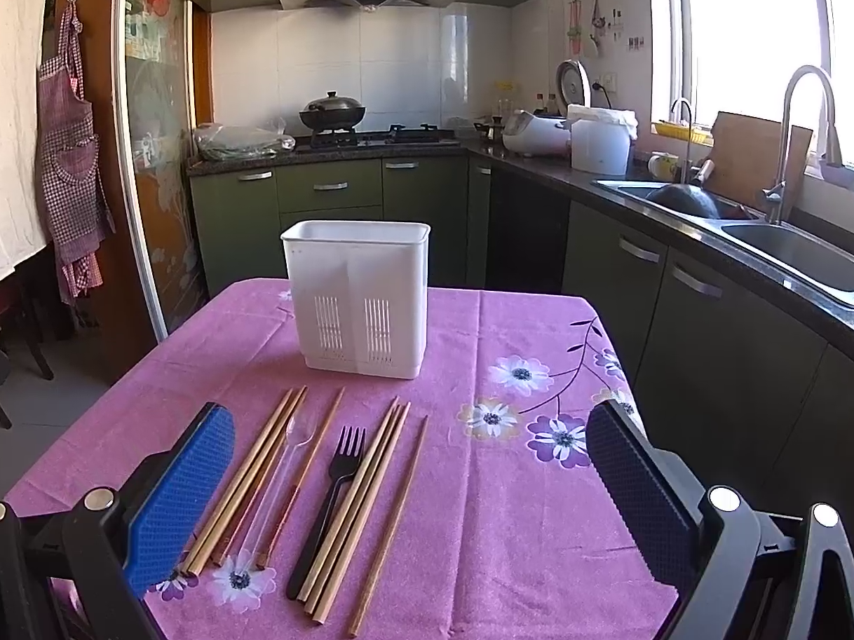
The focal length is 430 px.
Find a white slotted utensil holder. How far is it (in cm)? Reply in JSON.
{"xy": [360, 298], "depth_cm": 42.2}
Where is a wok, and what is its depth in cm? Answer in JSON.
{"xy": [331, 116], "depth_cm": 186.6}
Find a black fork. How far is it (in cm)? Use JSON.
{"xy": [339, 480], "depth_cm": 32.6}
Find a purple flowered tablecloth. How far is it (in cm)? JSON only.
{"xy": [514, 564], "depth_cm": 25.0}
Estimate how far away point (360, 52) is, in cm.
210.2
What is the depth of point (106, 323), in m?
1.367
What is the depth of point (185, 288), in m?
1.694
